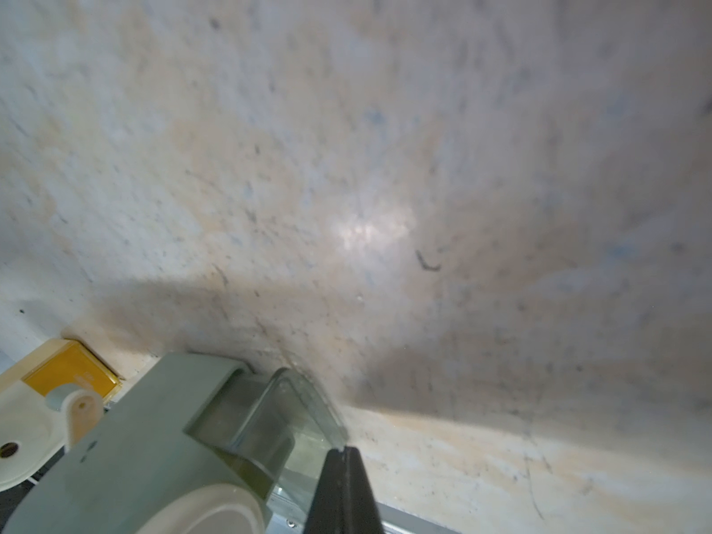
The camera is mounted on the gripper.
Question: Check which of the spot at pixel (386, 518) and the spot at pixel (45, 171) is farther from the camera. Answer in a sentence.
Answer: The spot at pixel (386, 518) is more distant.

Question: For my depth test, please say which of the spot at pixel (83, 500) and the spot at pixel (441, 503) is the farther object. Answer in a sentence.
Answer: The spot at pixel (441, 503) is the more distant one.

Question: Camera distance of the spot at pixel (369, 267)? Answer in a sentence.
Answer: That's 6.2 cm.

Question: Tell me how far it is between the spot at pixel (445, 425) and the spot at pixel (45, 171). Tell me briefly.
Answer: About 13.9 cm, straight-line.

